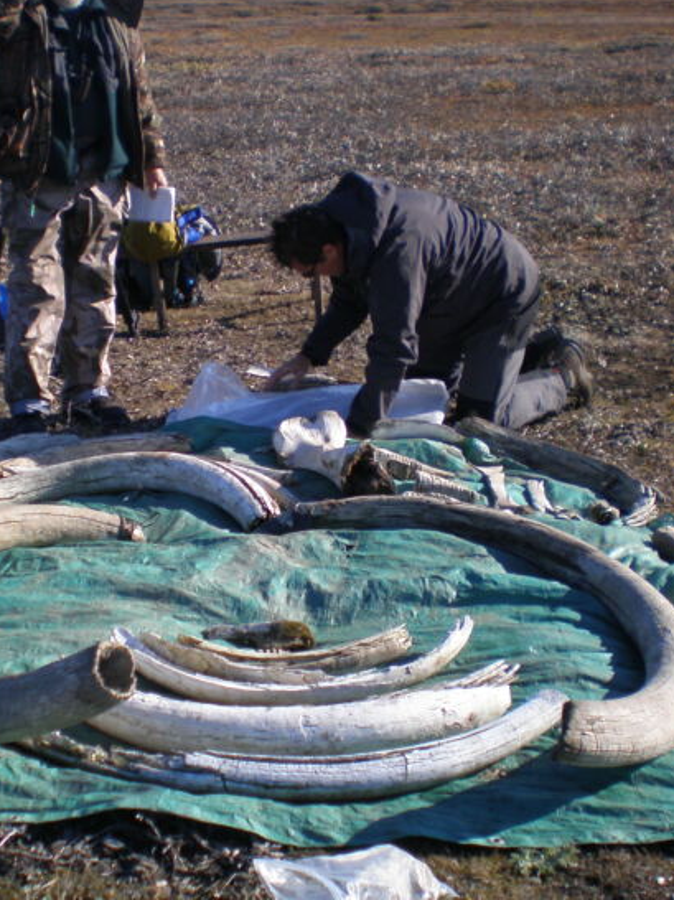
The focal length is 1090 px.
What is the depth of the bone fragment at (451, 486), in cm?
437.5
